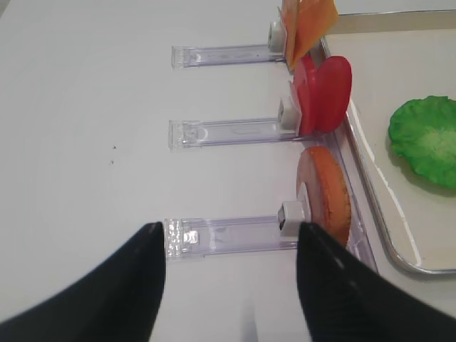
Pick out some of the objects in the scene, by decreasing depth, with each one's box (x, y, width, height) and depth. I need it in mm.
1. clear plastic rail: [172, 44, 113, 24], 483 mm
2. metal-rimmed beige tray: [321, 11, 135, 263], 463 mm
3. orange toy cheese slice: [281, 0, 57, 71], 437 mm
4. clear plastic rail: [168, 118, 147, 32], 402 mm
5. green toy lettuce: [388, 96, 68, 93], 370 mm
6. red toy tomato slice: [293, 54, 25, 81], 339 mm
7. clear plastic rail: [164, 216, 133, 43], 326 mm
8. red toy tomato slice: [316, 56, 36, 77], 324 mm
9. brown toy patty: [296, 146, 55, 101], 256 mm

